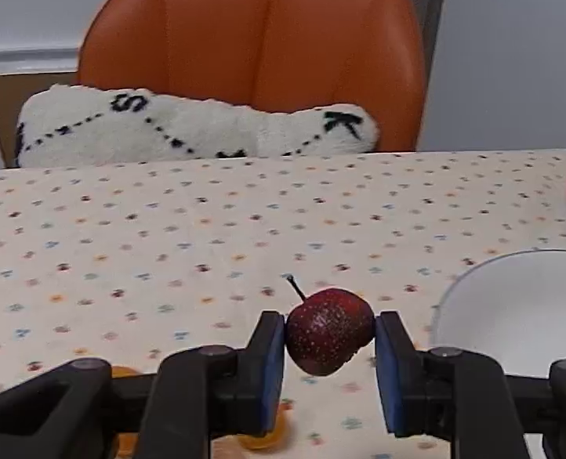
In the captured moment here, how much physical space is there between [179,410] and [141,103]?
68.1cm

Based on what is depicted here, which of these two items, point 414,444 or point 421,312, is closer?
point 414,444

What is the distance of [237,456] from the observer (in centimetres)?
23.4

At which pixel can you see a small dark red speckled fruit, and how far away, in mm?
(328, 330), 149 mm

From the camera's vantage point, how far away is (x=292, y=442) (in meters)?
0.253

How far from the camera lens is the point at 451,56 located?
1.683 metres

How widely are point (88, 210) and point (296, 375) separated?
0.685ft

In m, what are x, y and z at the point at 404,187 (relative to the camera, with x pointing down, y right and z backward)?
(-0.035, 0.100, -0.478)

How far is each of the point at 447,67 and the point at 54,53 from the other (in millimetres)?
1183

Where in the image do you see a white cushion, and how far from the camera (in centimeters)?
(198, 131), 71.7 centimeters

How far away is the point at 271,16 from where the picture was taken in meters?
0.785

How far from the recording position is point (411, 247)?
0.399 meters

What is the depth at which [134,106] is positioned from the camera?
2.353ft

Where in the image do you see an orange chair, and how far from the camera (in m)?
(253,33), 0.791 m

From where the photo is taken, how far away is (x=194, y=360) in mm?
108

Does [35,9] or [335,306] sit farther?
[35,9]

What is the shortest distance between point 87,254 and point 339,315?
25.6 cm

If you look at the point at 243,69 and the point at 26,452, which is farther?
the point at 243,69

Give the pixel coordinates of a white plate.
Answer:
[543, 291]

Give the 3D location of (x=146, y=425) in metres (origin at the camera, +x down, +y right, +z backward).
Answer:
(0.029, -0.020, -0.081)

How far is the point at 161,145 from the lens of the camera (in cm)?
70.8
